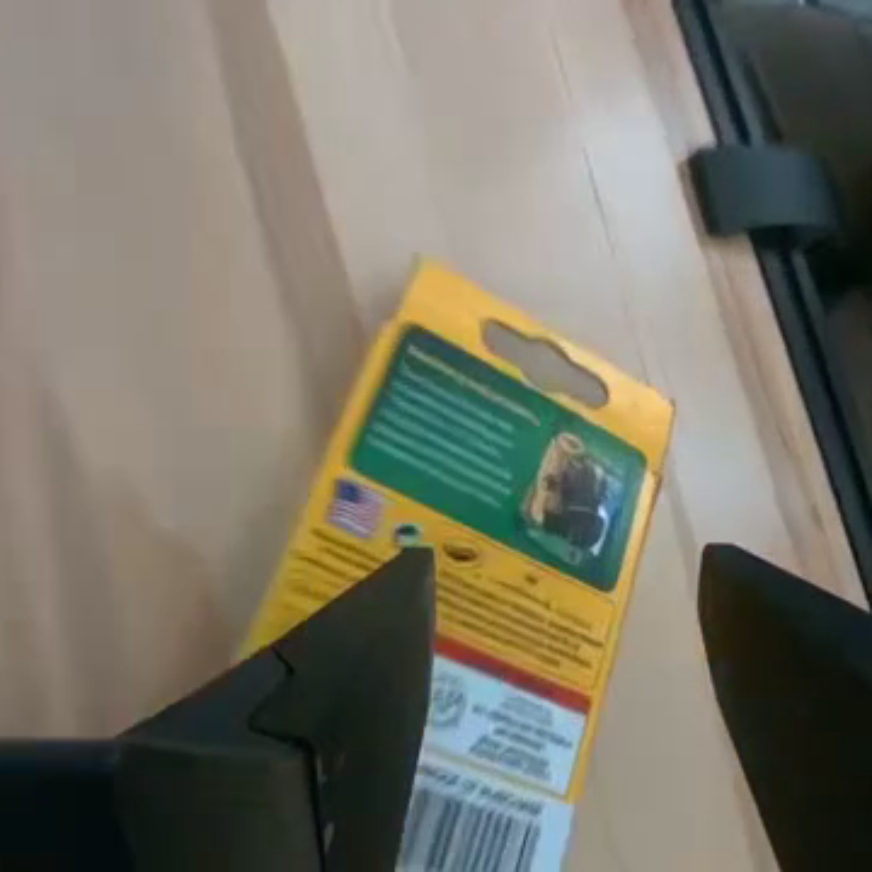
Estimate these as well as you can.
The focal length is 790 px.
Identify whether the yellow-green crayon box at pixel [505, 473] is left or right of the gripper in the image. left
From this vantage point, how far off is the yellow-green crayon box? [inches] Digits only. 6.2
